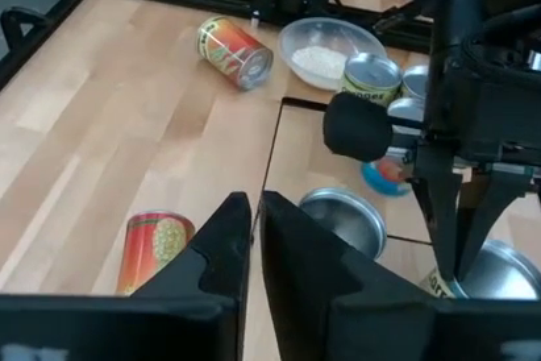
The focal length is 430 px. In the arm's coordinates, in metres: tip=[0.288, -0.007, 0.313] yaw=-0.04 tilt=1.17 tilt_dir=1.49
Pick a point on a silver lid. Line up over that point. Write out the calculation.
Silver lid: at (346, 215)
Going straight down, the gripper lands: below the image
Gap right in the image: about 0.108 m
Gap up in the image: about 0.125 m
Image right, in the arm's axes = (cos(yaw), sin(yaw)) = (cos(-0.04), sin(-0.04)) = (0.999, -0.040)
Image up, in the arm's axes = (-sin(yaw), cos(yaw)) = (0.040, 0.999)
Move = gap right * image right + gap up * image up = 0.108 * (0.999, -0.040) + 0.125 * (0.040, 0.999) = (0.113, 0.121) m
Goal = tip + move = (0.288, -0.007) + (0.113, 0.121) = (0.401, 0.114) m
Distance to move = sqrt(0.113^2 + 0.121^2) = 0.166 m
Lined up before the move (within 0.02 m)? 0.166 >= 0.02, so no
